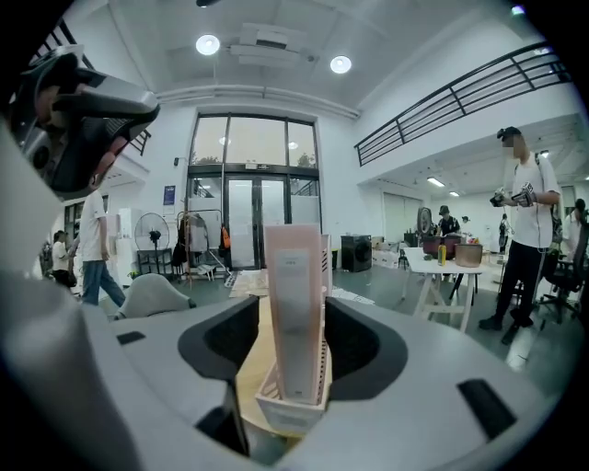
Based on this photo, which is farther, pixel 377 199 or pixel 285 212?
pixel 377 199

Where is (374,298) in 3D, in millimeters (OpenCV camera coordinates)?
(1121, 937, 1689)

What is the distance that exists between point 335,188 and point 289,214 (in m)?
1.376

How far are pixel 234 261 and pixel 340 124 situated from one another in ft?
15.910

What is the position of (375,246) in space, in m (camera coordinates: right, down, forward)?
(2.394, 0.442, 3.727)

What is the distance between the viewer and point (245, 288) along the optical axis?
220.5 cm

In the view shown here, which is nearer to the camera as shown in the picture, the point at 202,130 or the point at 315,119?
the point at 202,130

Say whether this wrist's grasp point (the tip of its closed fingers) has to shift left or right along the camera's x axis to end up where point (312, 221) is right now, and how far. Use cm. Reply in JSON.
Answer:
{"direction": "right", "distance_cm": 48.0}

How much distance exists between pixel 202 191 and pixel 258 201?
134.5cm

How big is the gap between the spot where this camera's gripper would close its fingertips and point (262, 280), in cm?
270.5

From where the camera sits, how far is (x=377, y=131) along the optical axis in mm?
2698

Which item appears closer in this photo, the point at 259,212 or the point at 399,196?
the point at 259,212

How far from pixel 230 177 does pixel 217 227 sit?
1240 millimetres

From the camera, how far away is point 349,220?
352.4 cm

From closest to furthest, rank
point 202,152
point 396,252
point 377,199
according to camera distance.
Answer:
point 202,152, point 396,252, point 377,199

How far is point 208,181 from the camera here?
2.872 m

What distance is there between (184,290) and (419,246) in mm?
6352

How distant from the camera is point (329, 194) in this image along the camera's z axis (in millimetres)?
3366

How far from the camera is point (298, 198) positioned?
349.4 centimetres

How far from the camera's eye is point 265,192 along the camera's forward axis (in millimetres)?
3255

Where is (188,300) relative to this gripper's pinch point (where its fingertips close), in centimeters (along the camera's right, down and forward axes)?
(-63.9, 36.4, 56.9)

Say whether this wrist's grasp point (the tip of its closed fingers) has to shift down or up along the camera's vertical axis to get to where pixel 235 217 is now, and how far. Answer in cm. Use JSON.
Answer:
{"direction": "up", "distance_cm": 38.7}

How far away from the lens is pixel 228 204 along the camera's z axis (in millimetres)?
3018

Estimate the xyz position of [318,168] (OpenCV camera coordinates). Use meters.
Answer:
(0.660, -1.700, 3.520)

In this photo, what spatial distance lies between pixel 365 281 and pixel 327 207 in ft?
6.226

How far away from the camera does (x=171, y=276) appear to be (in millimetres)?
2299

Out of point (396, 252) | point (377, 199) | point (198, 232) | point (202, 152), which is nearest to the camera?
point (198, 232)
